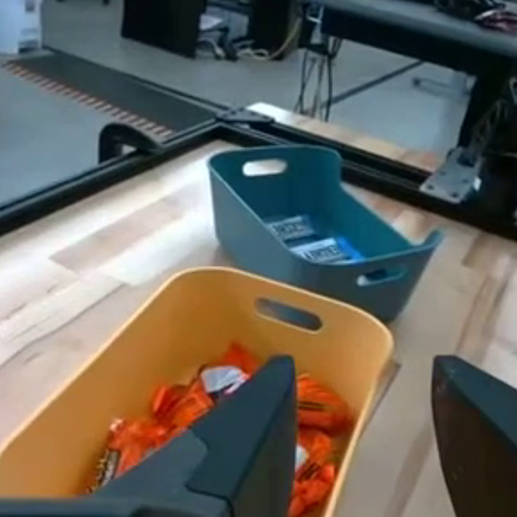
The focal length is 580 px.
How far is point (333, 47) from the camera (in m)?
1.12
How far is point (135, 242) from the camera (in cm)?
53.1
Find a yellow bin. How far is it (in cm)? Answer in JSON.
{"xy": [208, 310], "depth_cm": 38.0}
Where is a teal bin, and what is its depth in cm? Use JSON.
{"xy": [299, 230], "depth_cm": 57.9}
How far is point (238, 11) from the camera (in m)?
4.83
